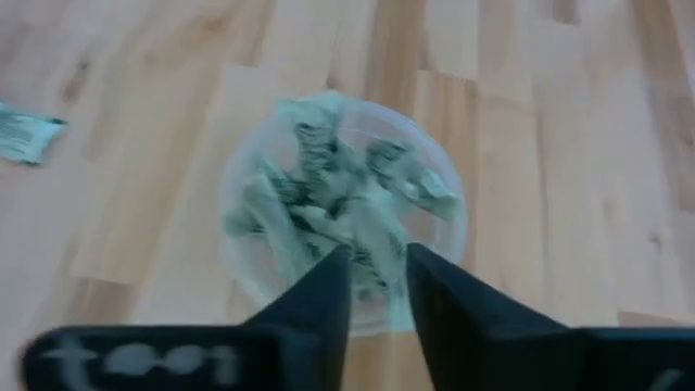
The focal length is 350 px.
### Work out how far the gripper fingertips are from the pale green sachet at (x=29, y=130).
Estimated at 21.3 cm.

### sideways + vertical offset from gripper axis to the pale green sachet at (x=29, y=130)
It's 18.8 cm to the left and 2.5 cm up.

